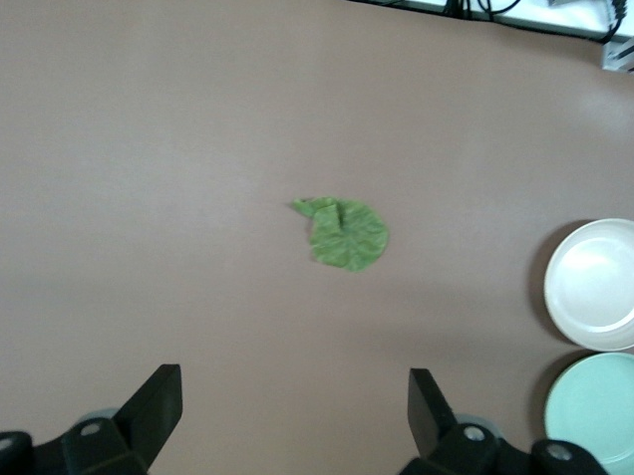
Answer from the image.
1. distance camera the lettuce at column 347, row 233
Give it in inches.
22.9 in, roughly.
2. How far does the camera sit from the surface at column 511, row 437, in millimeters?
Around 592 mm.
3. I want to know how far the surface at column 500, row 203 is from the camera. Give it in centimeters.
Approximately 58.7 cm.
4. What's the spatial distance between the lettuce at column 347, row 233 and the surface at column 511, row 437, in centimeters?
I'd say 41.0 cm.
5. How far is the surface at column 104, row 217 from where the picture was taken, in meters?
Close to 0.578 m.
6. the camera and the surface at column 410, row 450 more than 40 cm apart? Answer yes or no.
yes
